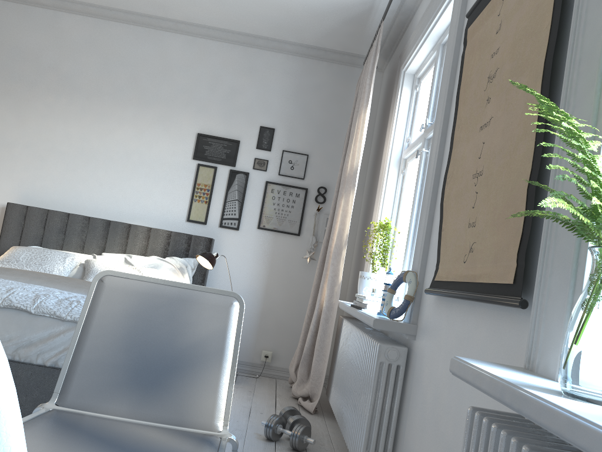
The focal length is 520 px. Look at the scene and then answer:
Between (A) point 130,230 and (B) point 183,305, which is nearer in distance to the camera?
(B) point 183,305

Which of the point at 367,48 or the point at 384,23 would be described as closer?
the point at 384,23

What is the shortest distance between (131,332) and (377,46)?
2790 mm

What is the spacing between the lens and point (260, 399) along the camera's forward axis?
3524 mm

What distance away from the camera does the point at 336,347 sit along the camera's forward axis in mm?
3430

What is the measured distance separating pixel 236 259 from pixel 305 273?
1.95 ft

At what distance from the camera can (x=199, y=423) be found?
133 centimetres

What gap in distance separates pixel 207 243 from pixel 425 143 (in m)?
2.05

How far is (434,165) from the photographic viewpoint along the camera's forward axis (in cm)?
228

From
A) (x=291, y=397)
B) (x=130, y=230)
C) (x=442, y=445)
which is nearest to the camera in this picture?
(x=442, y=445)

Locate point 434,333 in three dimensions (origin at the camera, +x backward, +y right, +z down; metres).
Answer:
(-1.95, 0.50, 0.37)

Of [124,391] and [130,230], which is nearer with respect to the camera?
[124,391]

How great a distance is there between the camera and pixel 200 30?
4.46 meters

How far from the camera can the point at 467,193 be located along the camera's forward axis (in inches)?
68.2

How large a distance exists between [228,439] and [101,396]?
0.34 meters

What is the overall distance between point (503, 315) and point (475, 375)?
0.40 m

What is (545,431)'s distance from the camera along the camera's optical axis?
40.6 inches

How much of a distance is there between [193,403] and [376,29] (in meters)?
3.42

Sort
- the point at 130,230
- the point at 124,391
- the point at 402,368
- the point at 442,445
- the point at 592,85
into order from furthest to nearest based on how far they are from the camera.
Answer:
the point at 130,230 > the point at 402,368 > the point at 442,445 > the point at 124,391 > the point at 592,85

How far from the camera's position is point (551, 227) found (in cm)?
119

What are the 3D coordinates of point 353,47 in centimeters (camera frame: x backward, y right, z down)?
(-437, 44, -157)

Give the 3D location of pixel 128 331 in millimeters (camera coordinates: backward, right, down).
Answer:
(-1381, -457, 254)

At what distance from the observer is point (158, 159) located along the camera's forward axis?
14.6 feet
